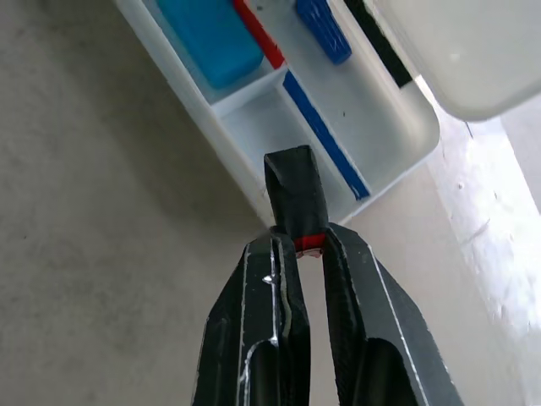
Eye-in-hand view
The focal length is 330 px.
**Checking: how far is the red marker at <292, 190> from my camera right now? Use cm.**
around 9.7 centimetres

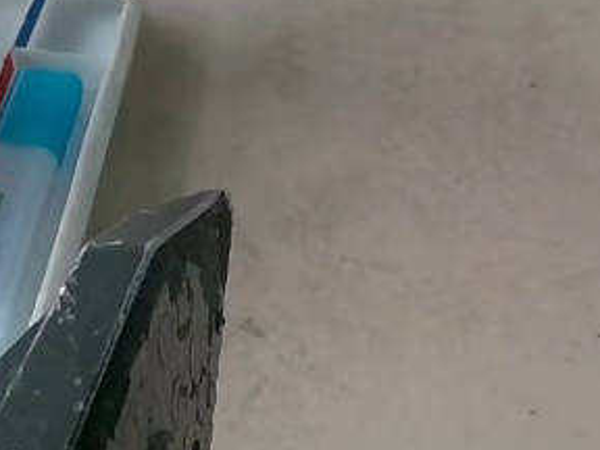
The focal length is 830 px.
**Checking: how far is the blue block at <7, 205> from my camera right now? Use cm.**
around 25.8 centimetres

